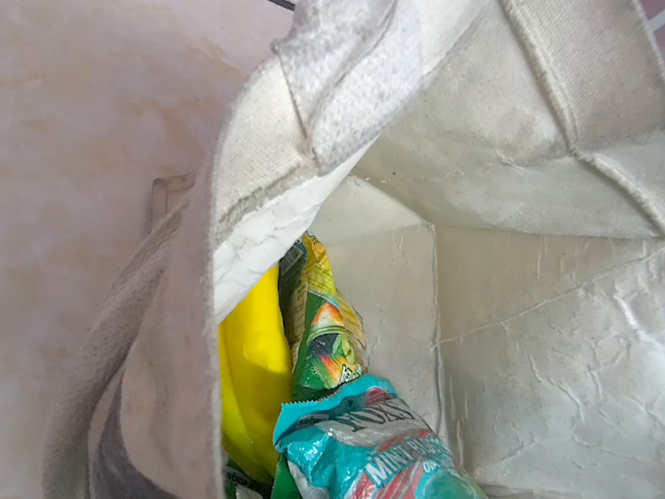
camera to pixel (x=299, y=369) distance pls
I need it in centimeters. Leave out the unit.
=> 27.5
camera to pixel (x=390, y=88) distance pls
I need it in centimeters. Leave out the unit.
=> 12.9
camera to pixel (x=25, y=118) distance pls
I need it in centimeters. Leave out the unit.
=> 34.0
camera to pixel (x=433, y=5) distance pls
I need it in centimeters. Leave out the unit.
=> 13.3
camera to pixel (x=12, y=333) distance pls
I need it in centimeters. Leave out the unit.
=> 28.1
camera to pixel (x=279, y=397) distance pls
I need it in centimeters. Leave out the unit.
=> 27.4
